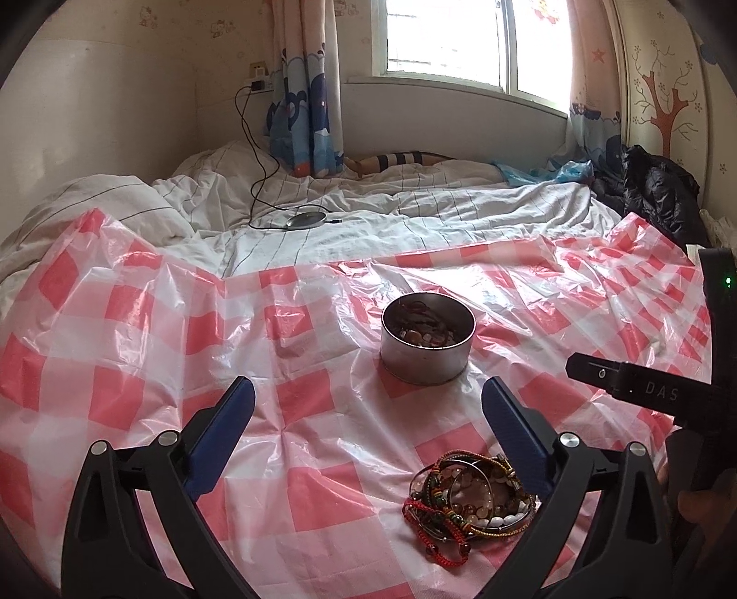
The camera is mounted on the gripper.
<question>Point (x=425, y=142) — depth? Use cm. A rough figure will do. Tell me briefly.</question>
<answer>Somewhere near 104 cm.</answer>
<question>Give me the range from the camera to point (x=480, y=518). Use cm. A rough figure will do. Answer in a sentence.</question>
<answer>The depth is 14 cm.</answer>
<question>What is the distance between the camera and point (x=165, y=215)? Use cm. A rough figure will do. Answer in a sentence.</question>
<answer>It's about 39 cm away.</answer>
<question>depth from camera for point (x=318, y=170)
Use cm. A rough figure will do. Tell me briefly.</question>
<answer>About 88 cm from the camera.</answer>
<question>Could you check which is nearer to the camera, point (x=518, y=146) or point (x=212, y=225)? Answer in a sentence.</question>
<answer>Point (x=212, y=225) is closest.</answer>
